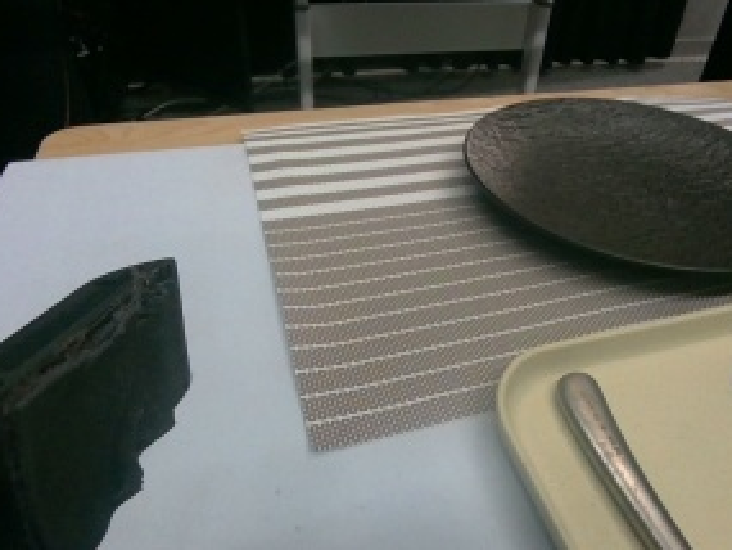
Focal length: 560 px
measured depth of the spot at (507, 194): 30.5 cm
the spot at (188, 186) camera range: 34.3 cm
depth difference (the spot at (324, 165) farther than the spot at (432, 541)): 18.9 cm
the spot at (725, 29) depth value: 135.3 cm
